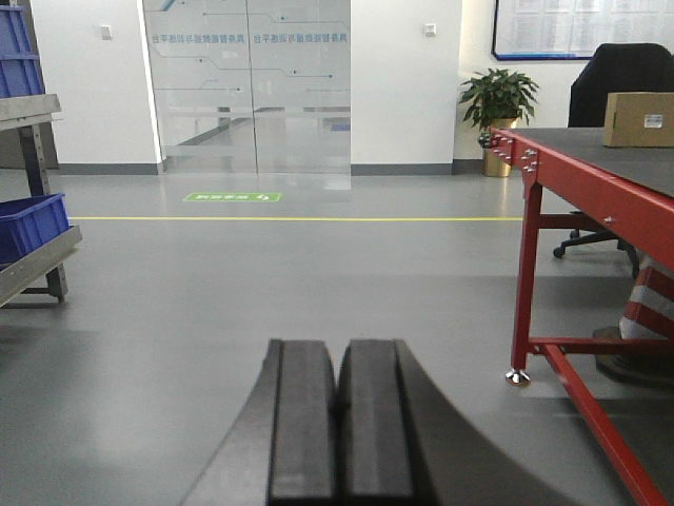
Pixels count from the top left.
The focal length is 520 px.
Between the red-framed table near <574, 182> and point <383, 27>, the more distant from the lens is point <383, 27>.
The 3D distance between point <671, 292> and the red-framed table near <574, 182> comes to 0.6 m.
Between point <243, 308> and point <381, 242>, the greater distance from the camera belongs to point <381, 242>.
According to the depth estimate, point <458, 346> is 1.9 m from the camera.
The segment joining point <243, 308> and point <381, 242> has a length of 1.0 m.
